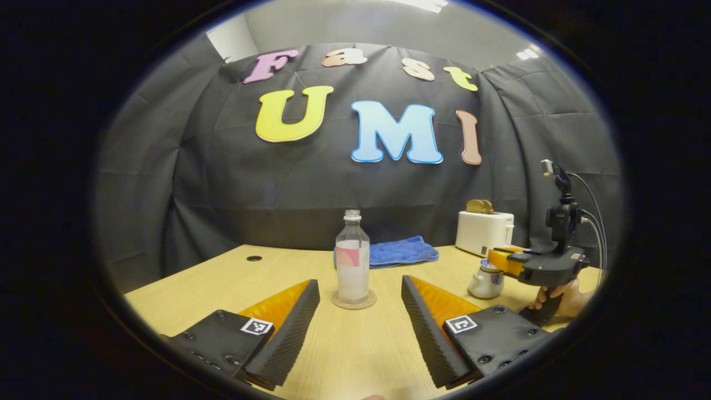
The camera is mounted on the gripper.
**what is distance of point (217, 284) to the camera
(in centimetres)**
31.4

**Depth of point (487, 151) from the viewer in centimetres?**
70.5

**Distance between point (487, 151) and point (217, 284) please
(in centimetres)**
126.0

**How far is point (294, 186) from me, looking through this camera in centimetres?**
64.9

**What's the distance to point (239, 229) from the camera position in centimetres?**
64.9

**Tell me how far into the scene point (214, 260) sits, measured from the camera. (in centimetres)**
47.0

**How far off is point (239, 229) from point (294, 186) in centimetres?**
34.1

**Does point (304, 148) sit beyond the 30 centimetres mark from the camera? Return a boolean.**
True

